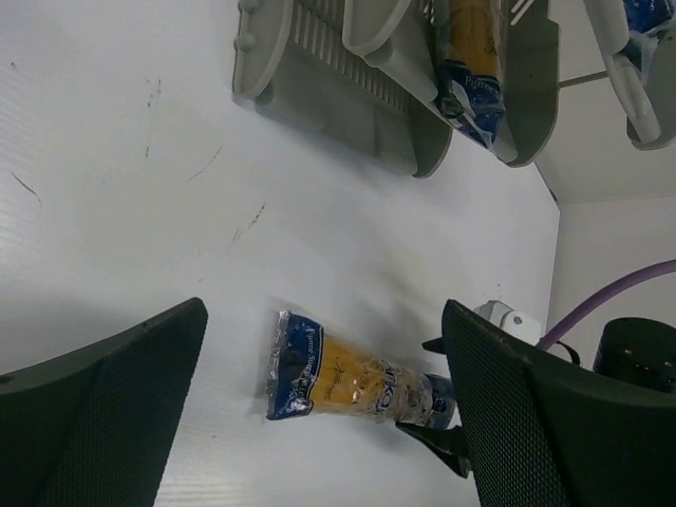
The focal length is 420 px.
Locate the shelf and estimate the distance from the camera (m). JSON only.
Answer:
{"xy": [349, 95], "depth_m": 0.379}

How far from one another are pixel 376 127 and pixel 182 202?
0.710 feet

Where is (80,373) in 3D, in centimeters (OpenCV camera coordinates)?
(-5.2, 2.3, 8.2)

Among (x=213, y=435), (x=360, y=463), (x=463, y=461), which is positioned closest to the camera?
(x=213, y=435)

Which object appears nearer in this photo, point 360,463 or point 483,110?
point 483,110

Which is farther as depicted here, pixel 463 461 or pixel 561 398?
pixel 463 461

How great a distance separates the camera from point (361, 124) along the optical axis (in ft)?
1.282

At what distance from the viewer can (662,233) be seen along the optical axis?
83.5 cm

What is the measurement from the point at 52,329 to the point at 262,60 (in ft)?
0.678

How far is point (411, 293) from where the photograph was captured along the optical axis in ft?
1.575

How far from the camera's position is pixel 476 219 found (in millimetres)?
614

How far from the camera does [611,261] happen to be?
2.873 ft

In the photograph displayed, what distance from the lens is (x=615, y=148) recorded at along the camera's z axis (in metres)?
0.753

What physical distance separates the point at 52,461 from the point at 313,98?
311 millimetres

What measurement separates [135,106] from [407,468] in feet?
1.492

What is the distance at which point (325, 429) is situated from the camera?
375 millimetres

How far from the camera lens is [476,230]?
0.614 metres

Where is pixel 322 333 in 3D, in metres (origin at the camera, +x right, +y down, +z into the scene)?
(-0.012, 0.061, 0.334)
